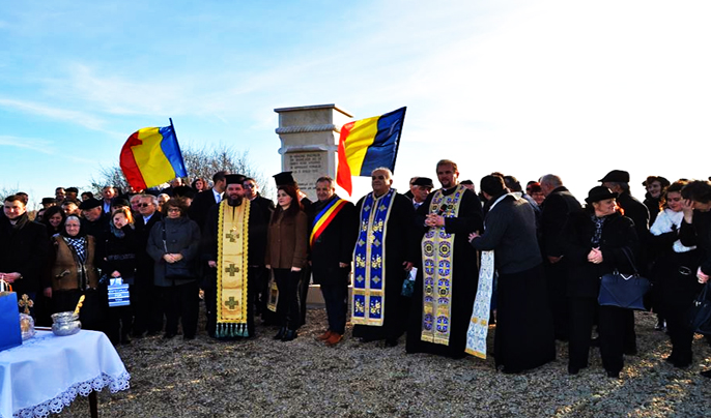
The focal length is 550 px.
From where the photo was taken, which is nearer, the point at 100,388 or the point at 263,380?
the point at 100,388

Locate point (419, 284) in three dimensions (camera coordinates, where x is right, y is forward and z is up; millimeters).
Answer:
(711, 6119, -839)

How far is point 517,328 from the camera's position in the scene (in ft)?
17.2

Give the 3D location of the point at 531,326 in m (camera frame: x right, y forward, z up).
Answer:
(1.68, 5.25, -1.13)

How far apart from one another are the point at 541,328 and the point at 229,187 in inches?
160

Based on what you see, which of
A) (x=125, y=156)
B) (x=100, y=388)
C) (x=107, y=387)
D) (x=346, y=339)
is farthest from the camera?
(x=125, y=156)

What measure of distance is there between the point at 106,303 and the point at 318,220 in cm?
274

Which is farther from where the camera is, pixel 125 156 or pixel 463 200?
pixel 125 156

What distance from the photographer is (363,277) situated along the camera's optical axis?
6.56 metres

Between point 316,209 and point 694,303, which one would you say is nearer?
point 694,303

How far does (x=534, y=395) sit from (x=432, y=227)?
2057mm

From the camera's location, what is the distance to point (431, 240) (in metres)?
6.02

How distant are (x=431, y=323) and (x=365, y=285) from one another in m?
0.98

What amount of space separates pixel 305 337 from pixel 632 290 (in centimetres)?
379

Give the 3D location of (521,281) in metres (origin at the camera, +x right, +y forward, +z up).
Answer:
(1.58, 5.23, -0.70)

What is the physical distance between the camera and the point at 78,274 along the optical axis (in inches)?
244

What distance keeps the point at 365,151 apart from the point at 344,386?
3689mm

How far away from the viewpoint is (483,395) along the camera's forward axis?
4.74 meters

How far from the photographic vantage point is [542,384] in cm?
494

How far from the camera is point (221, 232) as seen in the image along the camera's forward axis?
6983 millimetres

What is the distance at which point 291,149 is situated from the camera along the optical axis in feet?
30.9

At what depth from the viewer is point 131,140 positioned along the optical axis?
9348mm

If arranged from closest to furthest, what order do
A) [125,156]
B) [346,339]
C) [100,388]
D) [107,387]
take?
1. [100,388]
2. [107,387]
3. [346,339]
4. [125,156]
